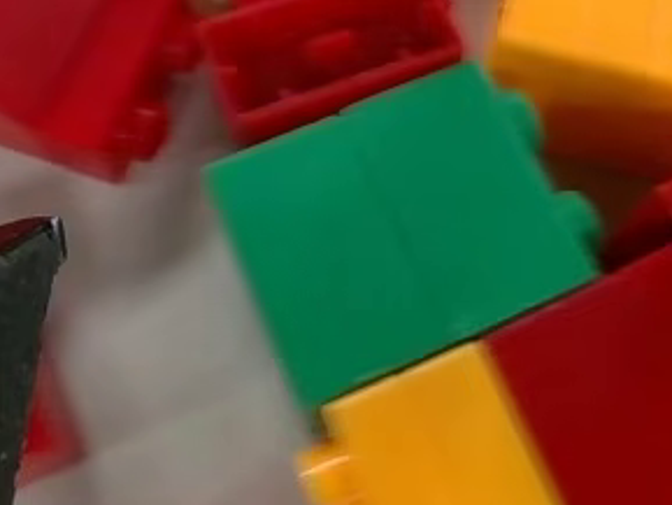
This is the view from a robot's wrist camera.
distance camera to the spot at pixel 40,247: 0.09 meters
more distant of the spot at pixel 170,413 / the spot at pixel 338,445: The spot at pixel 170,413
direct distance the spot at pixel 170,413–the spot at pixel 275,33: 0.05 meters
sensor-to-spot at pixel 270,257 distance: 0.11 meters
distance camera to the spot at pixel 275,33: 0.12 meters
